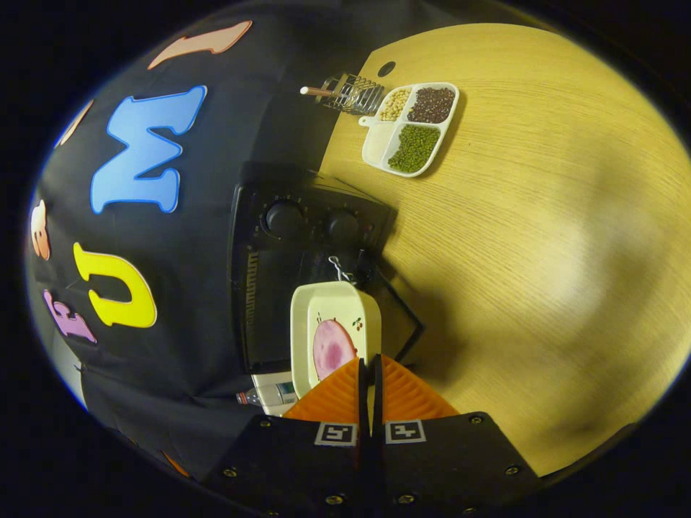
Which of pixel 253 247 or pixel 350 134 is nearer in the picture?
pixel 253 247

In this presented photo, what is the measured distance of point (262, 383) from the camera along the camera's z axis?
18.16 inches

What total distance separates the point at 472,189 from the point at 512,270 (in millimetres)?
96

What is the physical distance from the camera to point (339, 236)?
0.25m

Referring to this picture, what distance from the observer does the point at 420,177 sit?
251mm

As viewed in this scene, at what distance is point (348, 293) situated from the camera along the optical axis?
0.17 meters

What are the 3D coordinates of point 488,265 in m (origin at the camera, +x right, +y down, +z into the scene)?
(0.126, 0.006, 0.176)

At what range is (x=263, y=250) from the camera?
0.765 ft

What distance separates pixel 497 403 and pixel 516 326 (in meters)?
0.10

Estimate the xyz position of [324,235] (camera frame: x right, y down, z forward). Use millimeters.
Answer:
(-23, -29, 254)

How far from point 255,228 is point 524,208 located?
24.5 cm

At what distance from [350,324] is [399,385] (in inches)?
3.06

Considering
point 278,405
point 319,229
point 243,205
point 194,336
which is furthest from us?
point 194,336

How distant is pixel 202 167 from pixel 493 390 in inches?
24.95

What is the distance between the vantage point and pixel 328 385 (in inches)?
4.00

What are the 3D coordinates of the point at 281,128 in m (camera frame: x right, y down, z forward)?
(-0.146, -0.322, 0.415)

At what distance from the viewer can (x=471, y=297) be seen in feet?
0.63

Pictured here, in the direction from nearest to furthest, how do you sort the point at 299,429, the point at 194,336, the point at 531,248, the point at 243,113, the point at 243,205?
the point at 299,429 < the point at 531,248 < the point at 243,205 < the point at 243,113 < the point at 194,336

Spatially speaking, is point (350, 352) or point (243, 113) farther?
point (243, 113)

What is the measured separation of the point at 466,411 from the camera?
0.17 m

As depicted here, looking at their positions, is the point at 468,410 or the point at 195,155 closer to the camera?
the point at 468,410

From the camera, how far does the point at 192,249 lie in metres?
0.48

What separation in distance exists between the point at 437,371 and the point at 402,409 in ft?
0.59
